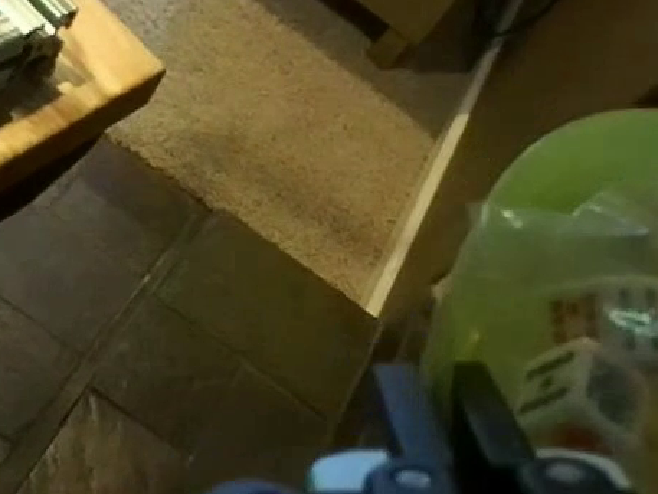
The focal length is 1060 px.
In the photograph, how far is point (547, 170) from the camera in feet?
0.678

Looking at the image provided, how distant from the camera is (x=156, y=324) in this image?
1241 mm

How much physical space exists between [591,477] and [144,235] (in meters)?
1.337

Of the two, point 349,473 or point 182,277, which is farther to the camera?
point 182,277

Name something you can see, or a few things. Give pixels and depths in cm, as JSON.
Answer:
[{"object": "plate", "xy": [640, 140], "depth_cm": 22.2}]

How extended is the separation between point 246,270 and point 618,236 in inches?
45.97

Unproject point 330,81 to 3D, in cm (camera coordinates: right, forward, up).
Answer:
(-0.1, 182.3, 28.0)

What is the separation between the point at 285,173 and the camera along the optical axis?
1.652 meters

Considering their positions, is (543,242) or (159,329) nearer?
(543,242)

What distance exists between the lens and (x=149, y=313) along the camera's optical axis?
1.241m

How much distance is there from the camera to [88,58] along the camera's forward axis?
535 mm

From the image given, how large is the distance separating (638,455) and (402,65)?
5.948ft

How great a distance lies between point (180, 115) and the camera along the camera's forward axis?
5.272 ft

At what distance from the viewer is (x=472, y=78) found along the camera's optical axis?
2.021 m

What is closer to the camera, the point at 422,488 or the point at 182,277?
the point at 422,488

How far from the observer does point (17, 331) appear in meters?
1.265

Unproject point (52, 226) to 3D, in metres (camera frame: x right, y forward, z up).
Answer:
(-0.366, 1.375, 0.027)

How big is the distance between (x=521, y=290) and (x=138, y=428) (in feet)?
3.324
